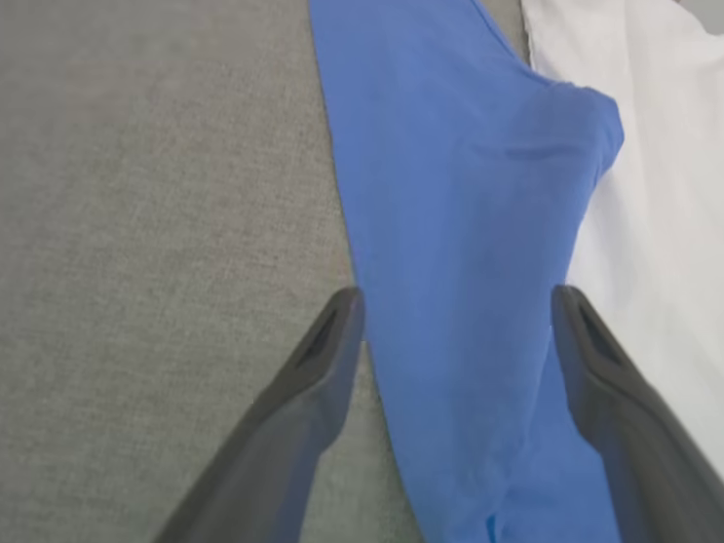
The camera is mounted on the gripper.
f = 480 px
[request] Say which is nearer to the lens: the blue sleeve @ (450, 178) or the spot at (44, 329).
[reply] the spot at (44, 329)
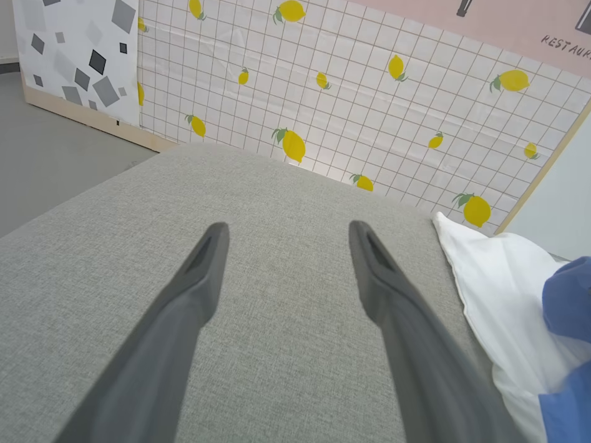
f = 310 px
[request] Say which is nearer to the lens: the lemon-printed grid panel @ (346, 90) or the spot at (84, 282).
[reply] the spot at (84, 282)
